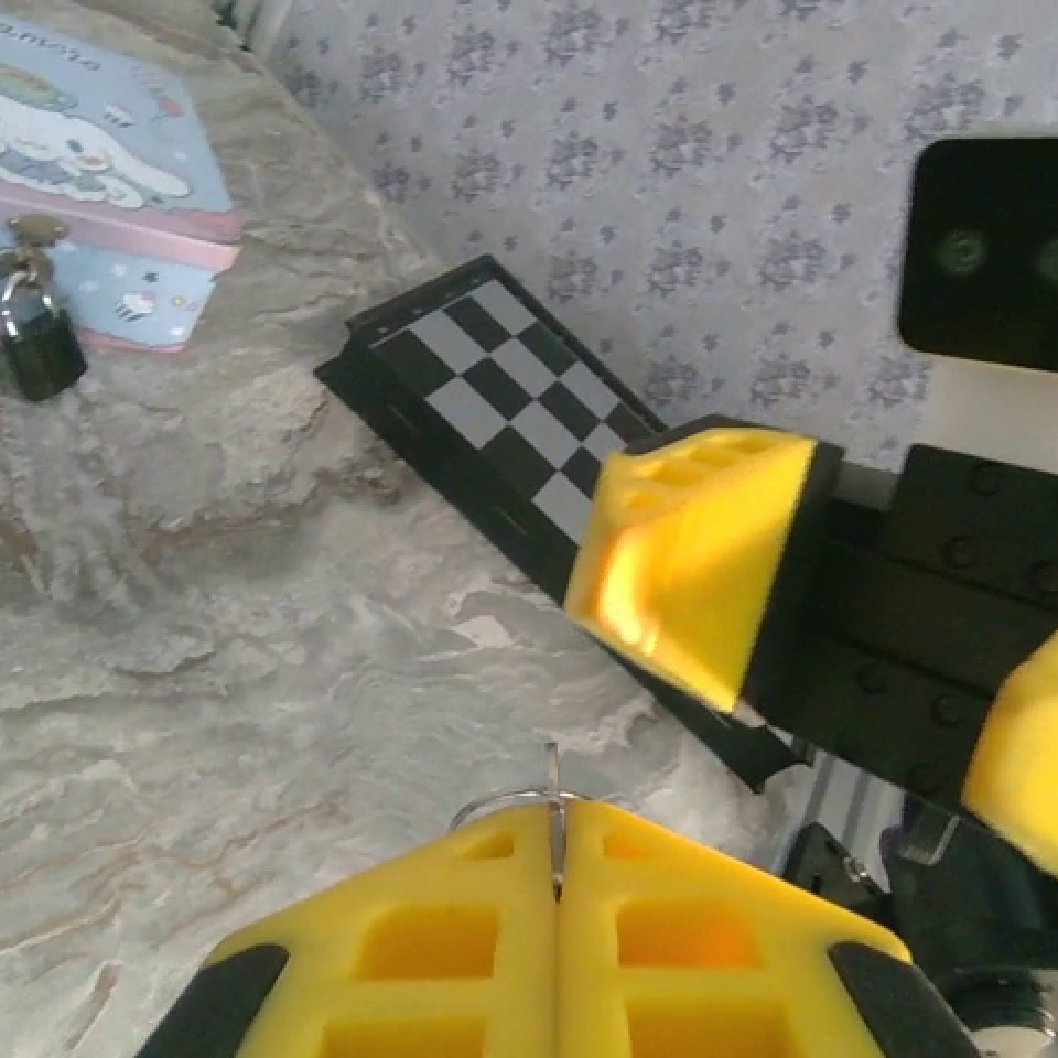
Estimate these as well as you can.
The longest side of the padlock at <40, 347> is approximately 50 mm.
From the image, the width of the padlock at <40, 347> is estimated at 30 mm.
